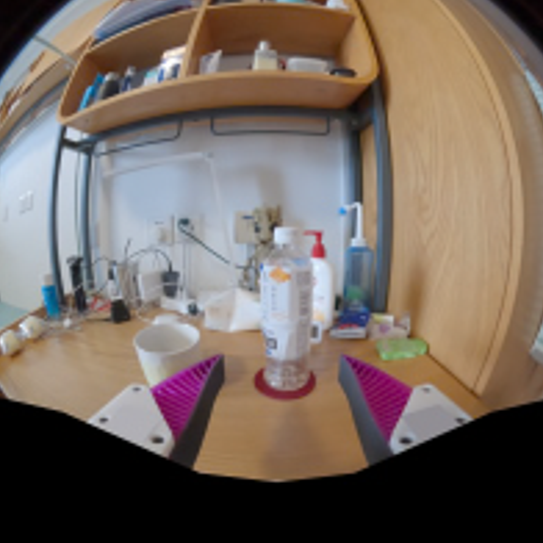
which farther the spot at pixel [150, 239] vs the round red coaster at [283, 394]: spot at pixel [150, 239]
the spot at pixel [87, 272] vs the spray bottle at [350, 264] nearer: spray bottle at [350, 264]
the spot at pixel [84, 189]-the wooden shelf at [211, 78] closer to camera: wooden shelf at [211, 78]
lens-to-spot at pixel [378, 256] distance (mm): 488
which farther the spot at pixel [297, 217] vs the spot at pixel [319, 295]: spot at pixel [297, 217]
Distance (the spray bottle at [350, 264], the spot at pixel [319, 295]) (mm): 156
